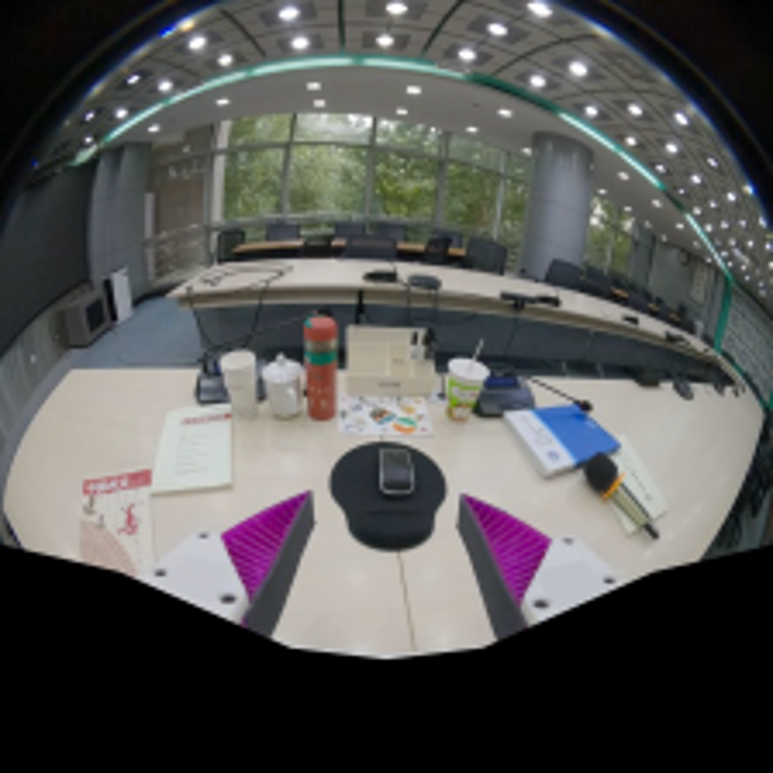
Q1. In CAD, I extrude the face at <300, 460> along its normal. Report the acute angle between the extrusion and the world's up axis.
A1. 0 deg

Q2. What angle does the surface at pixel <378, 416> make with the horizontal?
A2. 0 deg

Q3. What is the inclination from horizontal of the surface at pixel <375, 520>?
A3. 8 deg

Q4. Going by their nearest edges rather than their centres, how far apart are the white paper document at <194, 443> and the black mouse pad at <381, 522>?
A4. 0.187 m

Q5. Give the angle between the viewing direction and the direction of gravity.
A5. 57 deg

